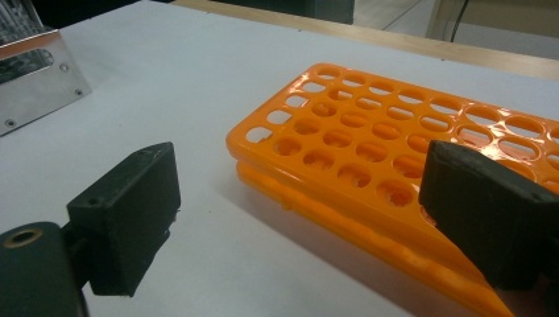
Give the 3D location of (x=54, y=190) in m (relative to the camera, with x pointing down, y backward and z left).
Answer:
(0.026, -0.230, 0.182)

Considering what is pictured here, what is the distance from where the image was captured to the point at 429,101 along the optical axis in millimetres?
199

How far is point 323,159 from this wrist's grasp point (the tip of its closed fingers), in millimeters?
60

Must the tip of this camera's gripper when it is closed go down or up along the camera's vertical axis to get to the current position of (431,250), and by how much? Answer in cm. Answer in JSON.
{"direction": "down", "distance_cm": 3.3}

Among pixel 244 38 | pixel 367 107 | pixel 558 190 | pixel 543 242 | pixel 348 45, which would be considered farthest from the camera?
pixel 244 38

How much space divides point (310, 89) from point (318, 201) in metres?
0.119

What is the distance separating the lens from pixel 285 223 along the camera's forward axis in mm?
193

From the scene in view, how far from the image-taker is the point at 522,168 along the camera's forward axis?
0.495 ft

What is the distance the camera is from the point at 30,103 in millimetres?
296

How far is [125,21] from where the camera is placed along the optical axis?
51.3 centimetres

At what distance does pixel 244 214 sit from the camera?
0.201m

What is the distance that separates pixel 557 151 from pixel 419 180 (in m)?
0.081

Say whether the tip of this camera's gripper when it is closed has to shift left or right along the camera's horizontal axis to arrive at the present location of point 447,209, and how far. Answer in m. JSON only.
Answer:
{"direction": "right", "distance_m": 0.041}

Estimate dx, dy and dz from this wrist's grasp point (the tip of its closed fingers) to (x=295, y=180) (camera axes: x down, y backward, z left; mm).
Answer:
(4, -49, -1)

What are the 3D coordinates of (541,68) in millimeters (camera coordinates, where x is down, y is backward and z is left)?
(-109, -339, -314)

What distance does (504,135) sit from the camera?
169 millimetres

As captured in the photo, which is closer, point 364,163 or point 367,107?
point 364,163

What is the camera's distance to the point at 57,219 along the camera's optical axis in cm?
20.9

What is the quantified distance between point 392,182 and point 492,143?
7.2cm

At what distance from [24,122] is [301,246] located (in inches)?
12.53

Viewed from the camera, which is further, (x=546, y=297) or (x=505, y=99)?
(x=505, y=99)

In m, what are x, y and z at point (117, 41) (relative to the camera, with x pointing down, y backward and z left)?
(-0.186, -0.448, 0.253)

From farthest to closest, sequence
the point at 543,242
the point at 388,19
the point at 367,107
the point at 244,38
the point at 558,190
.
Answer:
the point at 388,19 > the point at 244,38 > the point at 367,107 > the point at 558,190 > the point at 543,242

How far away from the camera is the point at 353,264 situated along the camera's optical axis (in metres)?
0.169

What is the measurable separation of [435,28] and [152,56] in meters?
1.407

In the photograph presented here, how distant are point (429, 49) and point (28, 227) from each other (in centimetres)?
45.6
